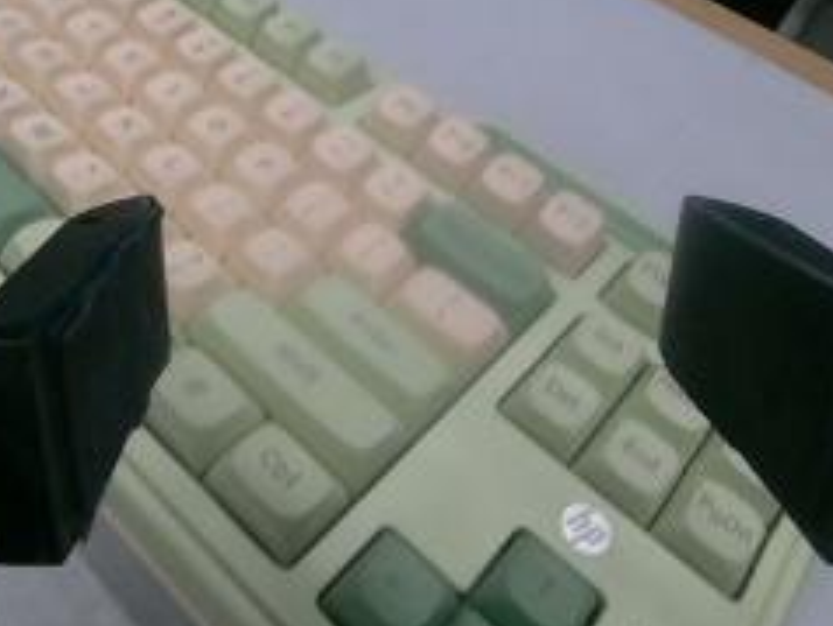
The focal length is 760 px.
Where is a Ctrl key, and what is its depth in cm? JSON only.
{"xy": [271, 484], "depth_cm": 13.9}
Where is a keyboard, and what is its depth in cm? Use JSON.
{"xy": [425, 466], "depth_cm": 15.4}
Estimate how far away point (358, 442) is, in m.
0.147
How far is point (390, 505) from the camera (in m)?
0.147
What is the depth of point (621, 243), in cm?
20.8
